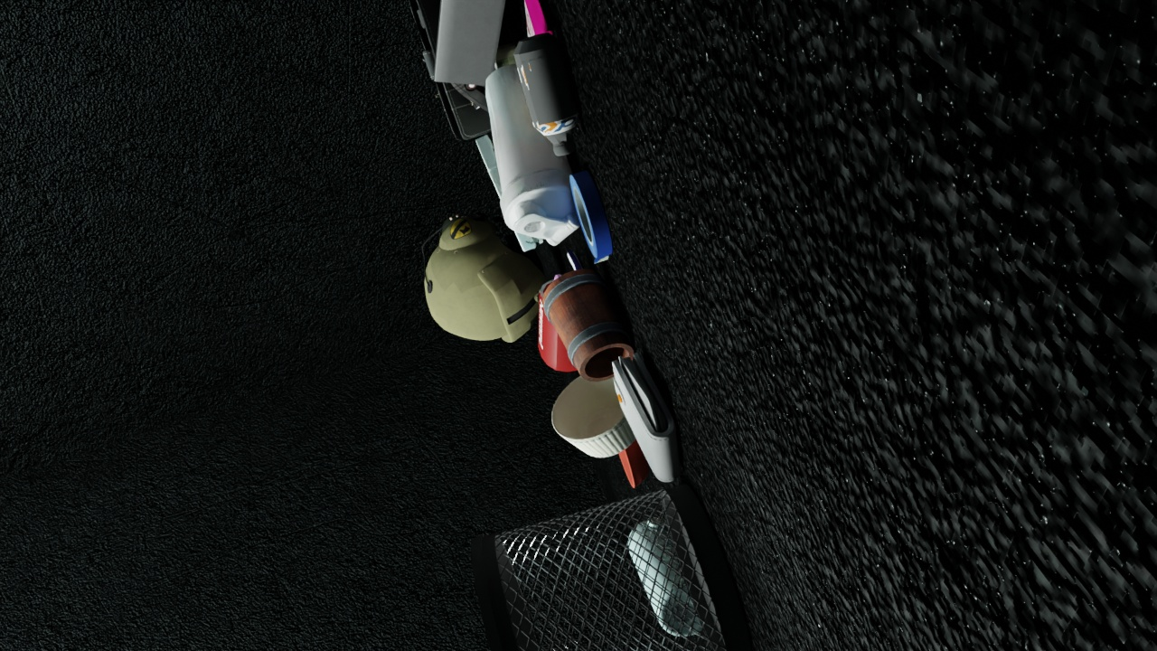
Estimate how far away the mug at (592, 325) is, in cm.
97.4
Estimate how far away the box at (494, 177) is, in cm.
111.6
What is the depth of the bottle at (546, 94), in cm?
78.1
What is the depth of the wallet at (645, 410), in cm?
85.1
